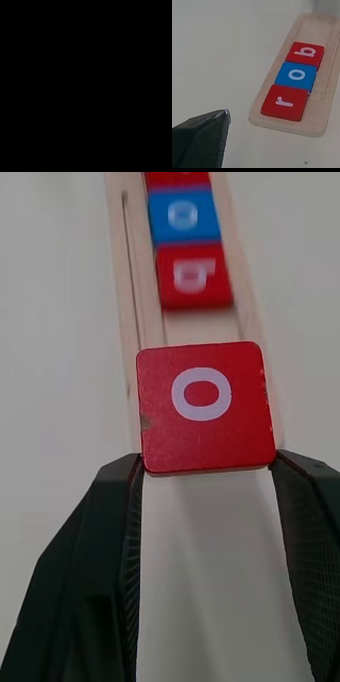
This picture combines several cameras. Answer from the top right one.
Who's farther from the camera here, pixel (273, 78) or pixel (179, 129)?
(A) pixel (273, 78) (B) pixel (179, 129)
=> (A) pixel (273, 78)
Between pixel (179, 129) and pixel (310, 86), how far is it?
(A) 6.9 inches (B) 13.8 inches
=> (A) 6.9 inches
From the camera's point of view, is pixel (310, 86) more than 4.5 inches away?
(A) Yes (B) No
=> (A) Yes
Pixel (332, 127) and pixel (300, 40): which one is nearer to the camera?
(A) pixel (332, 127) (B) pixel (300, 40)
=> (A) pixel (332, 127)
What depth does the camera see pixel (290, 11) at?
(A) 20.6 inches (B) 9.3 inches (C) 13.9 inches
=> (C) 13.9 inches
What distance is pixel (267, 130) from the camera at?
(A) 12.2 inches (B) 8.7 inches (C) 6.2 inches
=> (B) 8.7 inches
